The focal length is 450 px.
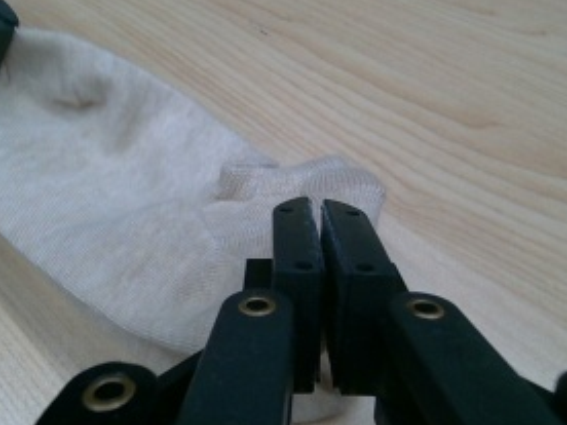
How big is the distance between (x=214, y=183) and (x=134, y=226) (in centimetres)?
3.3

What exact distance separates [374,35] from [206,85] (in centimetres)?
10.4

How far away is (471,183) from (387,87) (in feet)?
0.229

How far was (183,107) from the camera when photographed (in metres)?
0.171

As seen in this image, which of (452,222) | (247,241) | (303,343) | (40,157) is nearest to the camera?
(303,343)

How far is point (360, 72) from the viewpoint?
238mm

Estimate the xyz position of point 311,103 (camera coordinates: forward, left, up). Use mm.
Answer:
(222, -14, 54)

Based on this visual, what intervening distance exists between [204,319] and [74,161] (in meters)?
0.079

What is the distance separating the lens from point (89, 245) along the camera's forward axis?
12.7 centimetres

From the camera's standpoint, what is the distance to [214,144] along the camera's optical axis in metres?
0.167

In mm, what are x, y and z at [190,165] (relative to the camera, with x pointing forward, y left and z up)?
(162, 34, 17)

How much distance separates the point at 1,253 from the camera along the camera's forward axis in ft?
0.542

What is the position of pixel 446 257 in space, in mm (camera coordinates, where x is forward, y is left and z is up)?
(170, -62, -17)

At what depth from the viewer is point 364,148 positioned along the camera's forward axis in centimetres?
20.4

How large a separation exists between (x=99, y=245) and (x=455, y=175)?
0.481 feet

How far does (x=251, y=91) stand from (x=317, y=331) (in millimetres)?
171

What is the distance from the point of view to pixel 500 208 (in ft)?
0.607

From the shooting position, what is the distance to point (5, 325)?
0.486ft

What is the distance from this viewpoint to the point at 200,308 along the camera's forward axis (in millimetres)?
121

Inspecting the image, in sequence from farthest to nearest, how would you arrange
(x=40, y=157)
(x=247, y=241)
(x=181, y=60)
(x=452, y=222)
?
(x=181, y=60) > (x=452, y=222) > (x=40, y=157) > (x=247, y=241)

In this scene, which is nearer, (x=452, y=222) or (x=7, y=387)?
(x=7, y=387)

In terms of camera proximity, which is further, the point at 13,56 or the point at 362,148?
the point at 362,148

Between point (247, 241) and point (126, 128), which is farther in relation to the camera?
point (126, 128)
